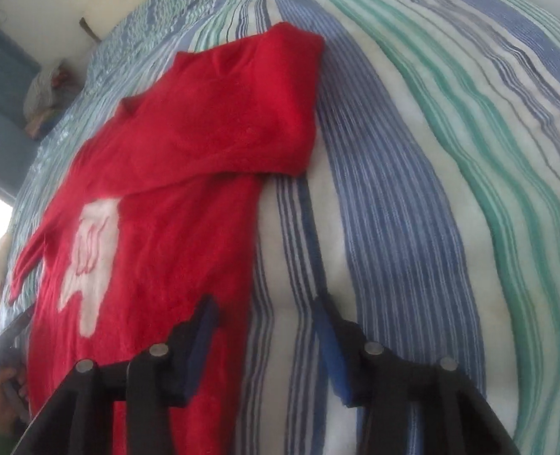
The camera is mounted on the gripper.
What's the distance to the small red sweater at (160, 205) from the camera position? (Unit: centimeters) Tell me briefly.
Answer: Depth: 15.5 cm.
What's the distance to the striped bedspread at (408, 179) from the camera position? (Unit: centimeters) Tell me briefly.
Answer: Depth: 10.6 cm.
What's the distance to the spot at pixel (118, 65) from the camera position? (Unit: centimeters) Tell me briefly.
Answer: Depth: 75.7 cm.
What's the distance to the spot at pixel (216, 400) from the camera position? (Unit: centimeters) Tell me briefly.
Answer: Depth: 9.2 cm.
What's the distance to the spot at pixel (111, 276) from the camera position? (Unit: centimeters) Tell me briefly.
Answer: Depth: 15.4 cm.
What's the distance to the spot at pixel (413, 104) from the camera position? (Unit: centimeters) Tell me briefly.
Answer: Depth: 12.3 cm.
